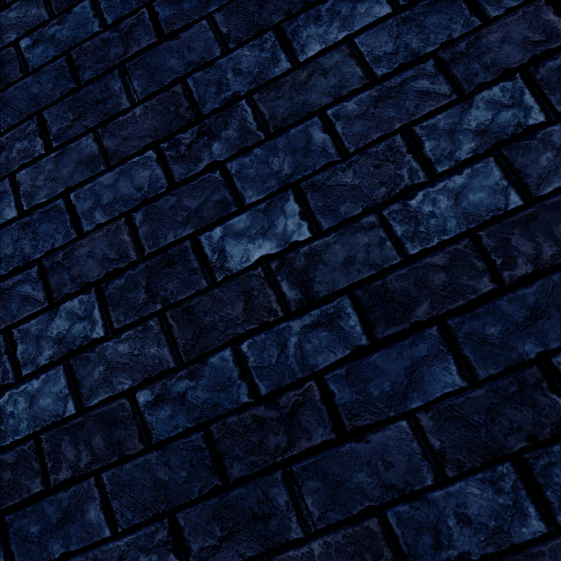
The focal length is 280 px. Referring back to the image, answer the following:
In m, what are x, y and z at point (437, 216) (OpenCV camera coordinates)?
(0.46, -0.19, 0.82)

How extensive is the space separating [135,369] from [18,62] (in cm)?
134

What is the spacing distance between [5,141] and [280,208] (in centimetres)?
114

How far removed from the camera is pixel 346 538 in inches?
29.5

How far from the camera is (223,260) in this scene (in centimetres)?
90

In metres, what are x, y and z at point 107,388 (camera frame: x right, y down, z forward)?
(-0.56, 0.35, 0.91)

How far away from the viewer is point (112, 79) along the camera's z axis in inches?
41.8

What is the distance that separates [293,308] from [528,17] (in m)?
1.14

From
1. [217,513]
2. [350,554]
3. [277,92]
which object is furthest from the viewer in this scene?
[277,92]

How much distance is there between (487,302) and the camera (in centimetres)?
77

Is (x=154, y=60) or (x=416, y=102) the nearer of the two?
(x=416, y=102)

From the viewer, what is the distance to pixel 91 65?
1.08 meters

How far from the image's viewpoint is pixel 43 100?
1.10 meters

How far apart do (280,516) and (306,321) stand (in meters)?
0.55

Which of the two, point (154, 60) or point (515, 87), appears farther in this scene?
point (154, 60)

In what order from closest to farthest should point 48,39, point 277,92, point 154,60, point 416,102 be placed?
point 416,102
point 277,92
point 154,60
point 48,39

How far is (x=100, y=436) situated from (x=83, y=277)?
0.52m

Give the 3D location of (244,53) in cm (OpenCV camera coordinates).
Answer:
(-13, -80, 99)

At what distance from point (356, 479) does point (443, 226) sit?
2.47ft

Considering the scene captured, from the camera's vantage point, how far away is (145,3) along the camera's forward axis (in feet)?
3.56

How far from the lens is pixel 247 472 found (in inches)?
31.9

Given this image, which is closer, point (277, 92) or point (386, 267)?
point (386, 267)

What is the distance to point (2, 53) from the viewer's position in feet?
3.81
